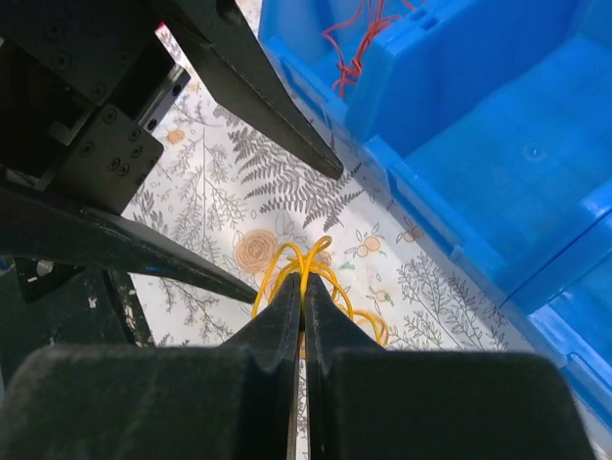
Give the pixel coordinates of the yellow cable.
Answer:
[304,272]

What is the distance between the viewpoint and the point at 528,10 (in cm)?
27.4

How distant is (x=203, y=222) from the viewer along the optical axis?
0.358 meters

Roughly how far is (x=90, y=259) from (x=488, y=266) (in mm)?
201

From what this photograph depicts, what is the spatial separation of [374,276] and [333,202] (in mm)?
75

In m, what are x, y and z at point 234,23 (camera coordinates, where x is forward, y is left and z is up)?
(0.130, 0.024, 0.070)

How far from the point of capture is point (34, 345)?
354 mm

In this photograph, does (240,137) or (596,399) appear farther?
(240,137)

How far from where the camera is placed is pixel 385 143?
278mm

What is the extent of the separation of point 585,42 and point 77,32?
1.249ft

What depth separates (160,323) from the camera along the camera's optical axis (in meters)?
0.328

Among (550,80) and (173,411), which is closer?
(173,411)

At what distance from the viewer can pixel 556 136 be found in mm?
299

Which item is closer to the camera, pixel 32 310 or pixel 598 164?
pixel 598 164

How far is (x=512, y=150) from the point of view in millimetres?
304

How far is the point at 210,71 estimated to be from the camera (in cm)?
14.8

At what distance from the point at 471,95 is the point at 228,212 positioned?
0.232 metres

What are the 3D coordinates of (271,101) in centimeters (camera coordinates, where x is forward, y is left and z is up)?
(14.4, 1.3, 4.8)
